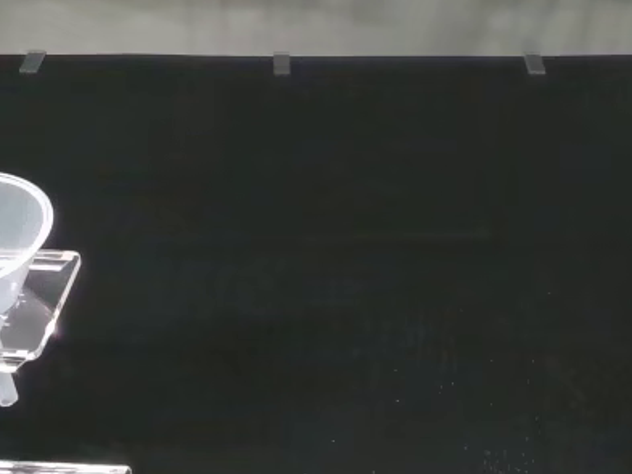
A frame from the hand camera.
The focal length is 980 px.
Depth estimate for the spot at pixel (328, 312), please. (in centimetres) 73.9 centimetres
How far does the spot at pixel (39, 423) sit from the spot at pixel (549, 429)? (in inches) 13.3 inches
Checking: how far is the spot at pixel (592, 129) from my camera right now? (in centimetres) 95.1 centimetres
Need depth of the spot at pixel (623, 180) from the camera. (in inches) 34.7 inches
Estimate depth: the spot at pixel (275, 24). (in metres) 1.322 metres
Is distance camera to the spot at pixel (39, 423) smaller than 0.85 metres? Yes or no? yes
